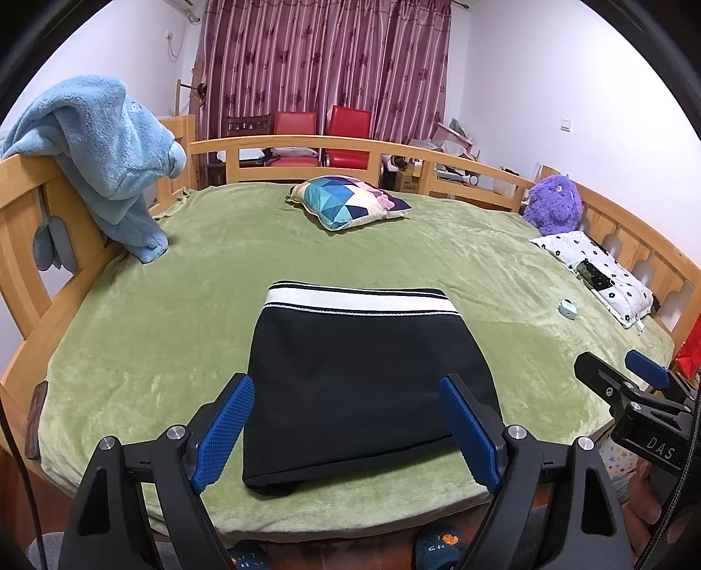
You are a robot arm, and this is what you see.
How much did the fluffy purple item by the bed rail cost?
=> Can't tell from the photo.
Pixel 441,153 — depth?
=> 1.109m
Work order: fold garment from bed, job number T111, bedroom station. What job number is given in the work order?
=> The job number is T111.
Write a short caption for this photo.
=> Gripper facing clothing on a bed
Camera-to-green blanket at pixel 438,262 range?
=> 0.700m
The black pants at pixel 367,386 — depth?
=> 0.315m
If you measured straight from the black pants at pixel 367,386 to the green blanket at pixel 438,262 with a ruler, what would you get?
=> 0.493m
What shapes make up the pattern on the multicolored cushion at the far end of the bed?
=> The pattern is mostly made of triangles.
